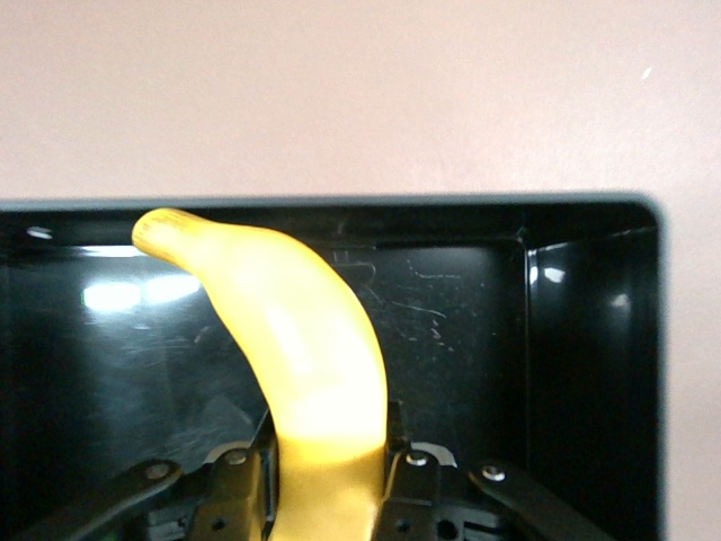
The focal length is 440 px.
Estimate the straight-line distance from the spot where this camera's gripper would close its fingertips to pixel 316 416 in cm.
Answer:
4.9

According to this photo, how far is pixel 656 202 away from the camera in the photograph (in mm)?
259

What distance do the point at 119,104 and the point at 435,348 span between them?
222 millimetres

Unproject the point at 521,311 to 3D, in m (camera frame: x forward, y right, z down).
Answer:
(0.253, 0.091, 0.021)

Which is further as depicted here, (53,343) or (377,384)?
(53,343)

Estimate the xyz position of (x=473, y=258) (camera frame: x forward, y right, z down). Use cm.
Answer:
(25.1, 6.3, -1.0)

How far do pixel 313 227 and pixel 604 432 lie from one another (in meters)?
0.163

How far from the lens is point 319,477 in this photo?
12.2 cm

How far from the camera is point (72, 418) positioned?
0.240m

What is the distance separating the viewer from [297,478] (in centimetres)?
12.3

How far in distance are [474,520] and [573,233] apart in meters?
0.151

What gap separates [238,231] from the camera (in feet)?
0.425

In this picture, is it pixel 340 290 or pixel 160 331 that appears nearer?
pixel 340 290

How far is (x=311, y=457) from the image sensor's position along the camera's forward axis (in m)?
0.122

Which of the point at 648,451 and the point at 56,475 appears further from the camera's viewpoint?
the point at 56,475

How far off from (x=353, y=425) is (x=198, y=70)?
21.5 cm

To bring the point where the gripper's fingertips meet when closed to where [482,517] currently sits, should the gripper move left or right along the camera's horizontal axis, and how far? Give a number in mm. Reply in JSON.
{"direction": "right", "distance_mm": 39}

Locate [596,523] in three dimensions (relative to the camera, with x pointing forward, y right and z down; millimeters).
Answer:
(198, 107, 114)

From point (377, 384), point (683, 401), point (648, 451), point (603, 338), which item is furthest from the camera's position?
point (683, 401)

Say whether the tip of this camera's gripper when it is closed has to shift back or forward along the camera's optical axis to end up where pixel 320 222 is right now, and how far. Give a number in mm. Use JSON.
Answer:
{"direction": "forward", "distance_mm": 40}

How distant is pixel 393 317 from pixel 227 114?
0.481 ft

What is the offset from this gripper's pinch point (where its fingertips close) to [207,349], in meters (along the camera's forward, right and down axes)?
(0.079, -0.077, -0.021)

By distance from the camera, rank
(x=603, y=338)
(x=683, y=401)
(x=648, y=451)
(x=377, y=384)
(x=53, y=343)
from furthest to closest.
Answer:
(x=683, y=401) → (x=53, y=343) → (x=603, y=338) → (x=648, y=451) → (x=377, y=384)

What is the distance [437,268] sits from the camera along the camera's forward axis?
0.250m

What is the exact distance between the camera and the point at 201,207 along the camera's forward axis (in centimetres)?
16.1

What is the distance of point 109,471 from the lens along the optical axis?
0.794ft

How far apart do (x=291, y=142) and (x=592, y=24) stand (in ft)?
0.622
